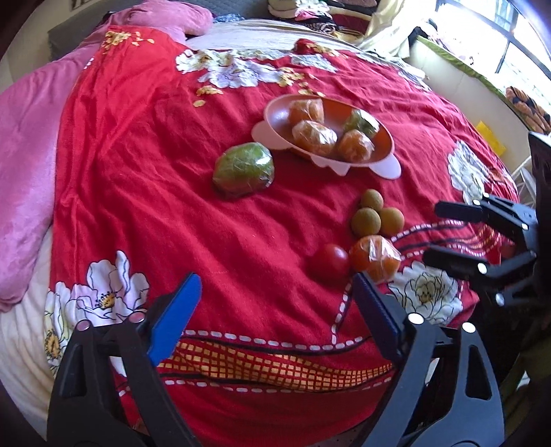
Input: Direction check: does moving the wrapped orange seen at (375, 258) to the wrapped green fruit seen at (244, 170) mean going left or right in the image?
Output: left
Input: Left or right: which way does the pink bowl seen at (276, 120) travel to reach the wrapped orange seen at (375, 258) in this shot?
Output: right
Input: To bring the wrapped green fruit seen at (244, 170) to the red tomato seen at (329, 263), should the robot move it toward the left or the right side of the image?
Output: right
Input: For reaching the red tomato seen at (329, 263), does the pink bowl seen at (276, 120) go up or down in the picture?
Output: down
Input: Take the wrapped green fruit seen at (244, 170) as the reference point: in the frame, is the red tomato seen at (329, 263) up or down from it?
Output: down
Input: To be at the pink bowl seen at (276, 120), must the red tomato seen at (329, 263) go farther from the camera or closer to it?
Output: farther
